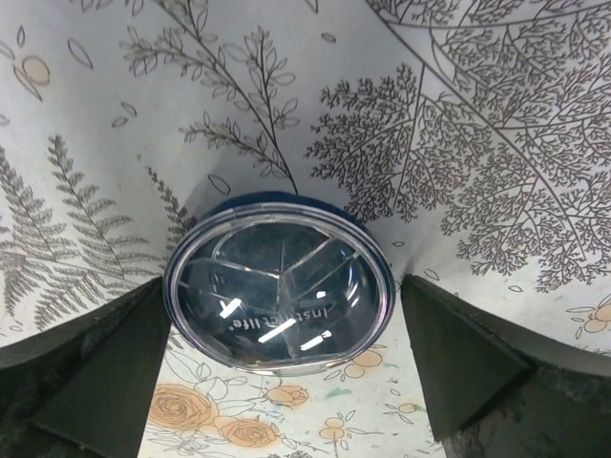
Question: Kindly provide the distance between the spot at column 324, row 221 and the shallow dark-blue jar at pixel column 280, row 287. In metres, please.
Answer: About 0.028 m

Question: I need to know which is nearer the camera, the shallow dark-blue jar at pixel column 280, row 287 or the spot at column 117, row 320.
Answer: The spot at column 117, row 320

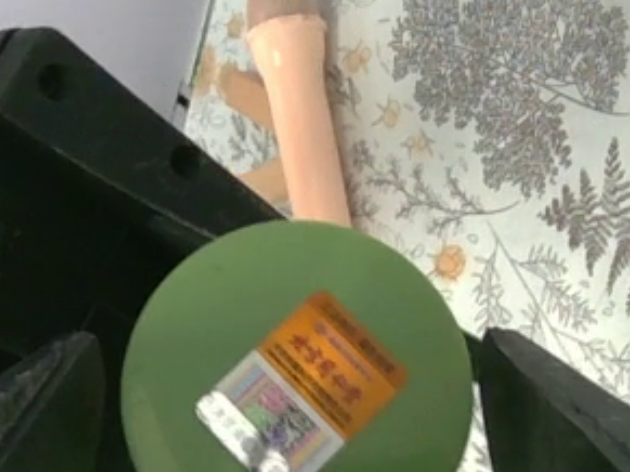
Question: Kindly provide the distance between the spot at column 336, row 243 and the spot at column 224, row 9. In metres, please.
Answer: About 0.549 m

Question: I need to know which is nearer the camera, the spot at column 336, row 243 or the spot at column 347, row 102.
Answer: The spot at column 336, row 243

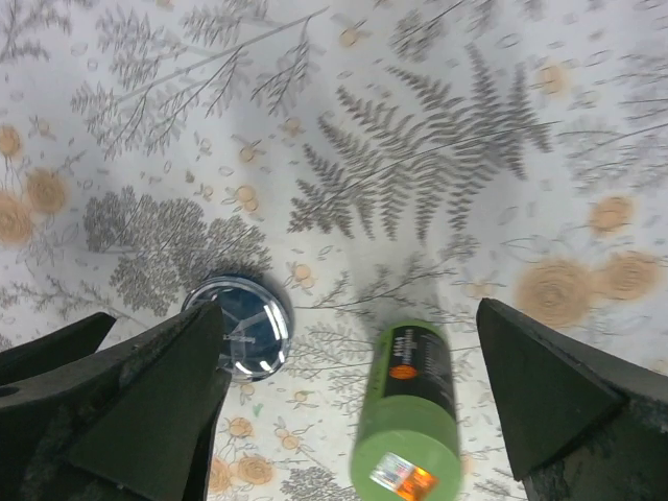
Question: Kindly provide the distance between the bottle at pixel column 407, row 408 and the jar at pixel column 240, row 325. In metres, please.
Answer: About 0.139 m

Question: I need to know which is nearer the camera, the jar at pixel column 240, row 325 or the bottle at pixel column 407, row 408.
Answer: The bottle

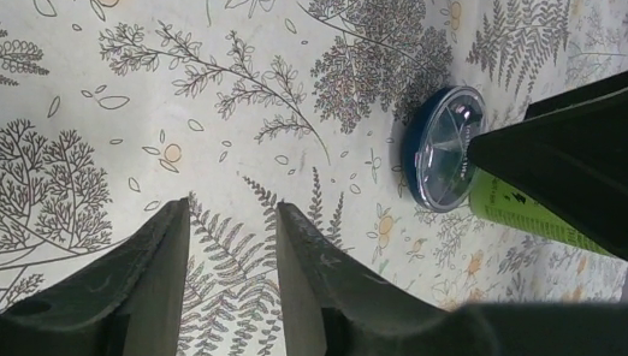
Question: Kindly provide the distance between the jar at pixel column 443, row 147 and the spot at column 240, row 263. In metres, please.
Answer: About 0.147 m

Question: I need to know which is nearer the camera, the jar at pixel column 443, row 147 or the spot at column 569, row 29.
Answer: The jar at pixel column 443, row 147

